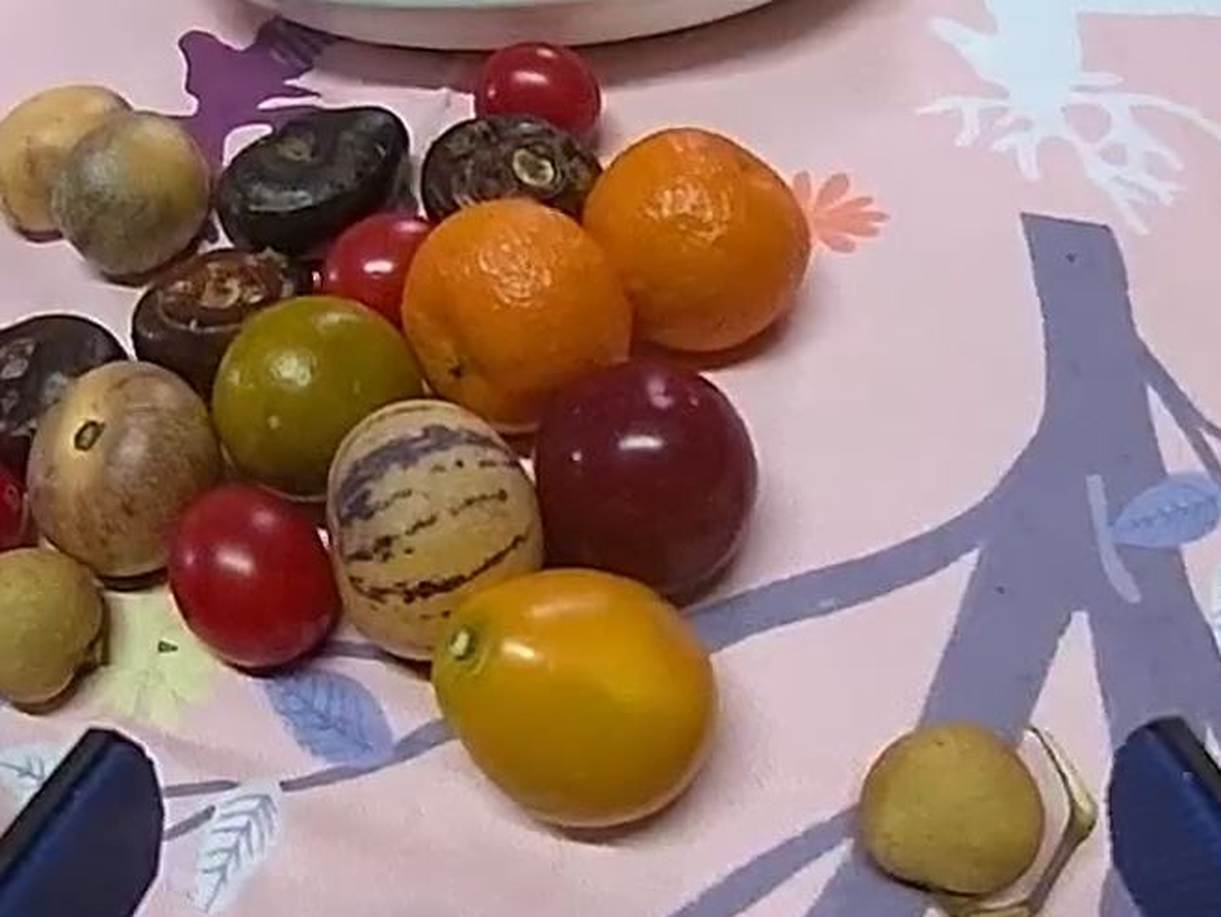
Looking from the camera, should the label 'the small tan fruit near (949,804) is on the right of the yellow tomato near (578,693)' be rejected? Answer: no
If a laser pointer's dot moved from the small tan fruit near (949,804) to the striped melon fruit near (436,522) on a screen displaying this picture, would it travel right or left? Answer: left
